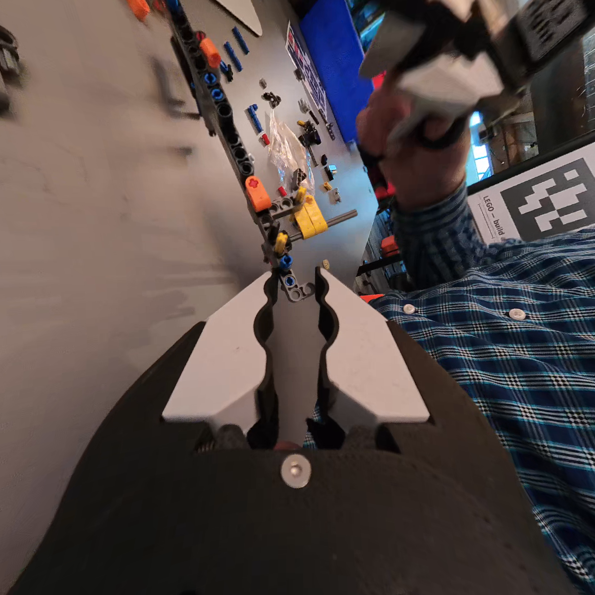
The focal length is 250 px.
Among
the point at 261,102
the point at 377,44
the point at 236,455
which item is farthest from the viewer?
the point at 261,102

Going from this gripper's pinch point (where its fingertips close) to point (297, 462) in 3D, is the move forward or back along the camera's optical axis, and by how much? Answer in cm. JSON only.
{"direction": "back", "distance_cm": 10.0}

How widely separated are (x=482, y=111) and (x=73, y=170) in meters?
0.24

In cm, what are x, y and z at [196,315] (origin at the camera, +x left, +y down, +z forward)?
(5.5, 1.0, 13.7)

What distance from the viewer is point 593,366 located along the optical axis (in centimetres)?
16.2

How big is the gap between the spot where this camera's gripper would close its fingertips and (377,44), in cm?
16.9

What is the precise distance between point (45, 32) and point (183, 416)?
0.574 feet

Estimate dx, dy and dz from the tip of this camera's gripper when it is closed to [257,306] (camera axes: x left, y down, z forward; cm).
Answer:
(1.6, 1.9, -5.0)

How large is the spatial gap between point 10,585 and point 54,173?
0.430ft

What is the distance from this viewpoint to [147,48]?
15.9 cm

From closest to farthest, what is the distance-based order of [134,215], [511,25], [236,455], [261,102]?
[236,455], [134,215], [511,25], [261,102]

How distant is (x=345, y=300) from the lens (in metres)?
0.11

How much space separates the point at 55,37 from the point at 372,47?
181 millimetres

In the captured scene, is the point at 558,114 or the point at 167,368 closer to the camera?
the point at 167,368

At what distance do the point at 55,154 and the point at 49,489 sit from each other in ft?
0.40

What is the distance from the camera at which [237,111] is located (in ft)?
0.77

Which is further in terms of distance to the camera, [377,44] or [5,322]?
[377,44]

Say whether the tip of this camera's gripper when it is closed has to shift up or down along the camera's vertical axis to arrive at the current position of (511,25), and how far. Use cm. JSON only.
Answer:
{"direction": "up", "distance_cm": 19.5}

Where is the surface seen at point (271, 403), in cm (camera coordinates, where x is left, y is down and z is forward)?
(0.8, 3.3, 7.8)

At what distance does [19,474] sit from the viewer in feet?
0.24

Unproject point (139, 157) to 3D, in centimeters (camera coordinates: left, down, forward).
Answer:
(8.4, -7.5, 13.3)

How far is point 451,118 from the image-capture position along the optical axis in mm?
176

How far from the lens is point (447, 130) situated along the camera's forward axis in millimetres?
183

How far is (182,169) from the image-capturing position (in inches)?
6.15

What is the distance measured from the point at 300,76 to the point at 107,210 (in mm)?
490

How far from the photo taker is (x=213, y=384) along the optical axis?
71mm
